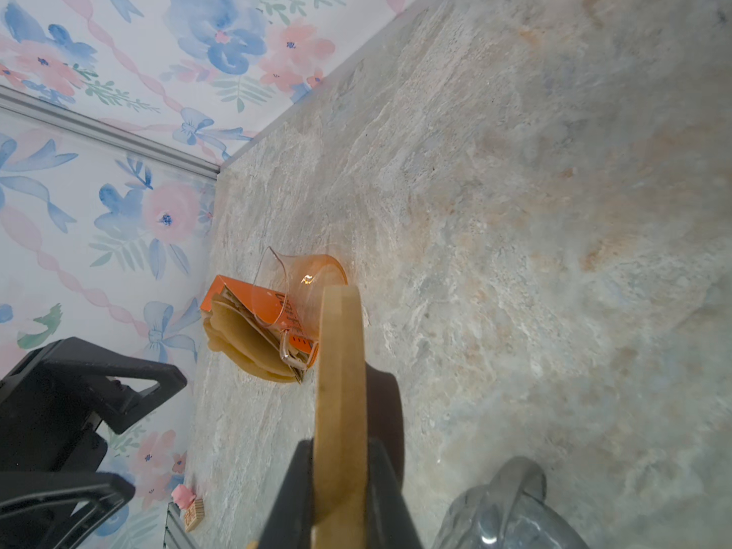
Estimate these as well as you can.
**Question:** Where along the depth axis is the spot at (708, 405), counting from the camera? (in metres)
**Answer:** 0.200

**Question:** What's the straight distance from the spot at (450, 447) over to the spot at (22, 526)? (in metres)
**Answer:** 0.274

**Question:** the depth at the spot at (551, 438)? (in metres)
**Answer:** 0.247

**Question:** Checking: how far is the spot at (24, 167) from the spot at (551, 438)? (in metres)
**Answer:** 0.902

